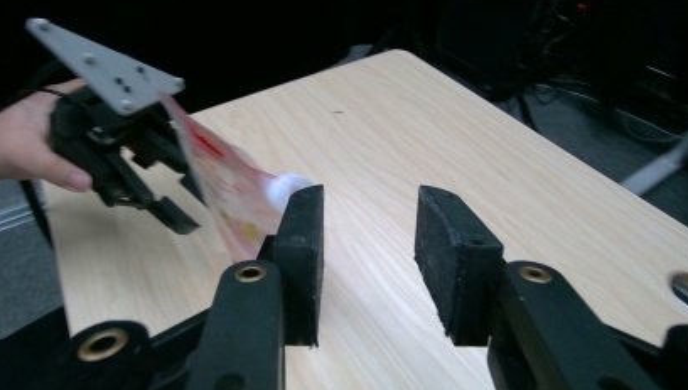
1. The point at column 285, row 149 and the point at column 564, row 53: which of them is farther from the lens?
The point at column 564, row 53.
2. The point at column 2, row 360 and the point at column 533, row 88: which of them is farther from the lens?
The point at column 533, row 88.
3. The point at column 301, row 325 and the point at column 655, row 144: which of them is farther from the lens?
The point at column 655, row 144.
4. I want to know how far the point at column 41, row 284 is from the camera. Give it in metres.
Around 0.982 metres.
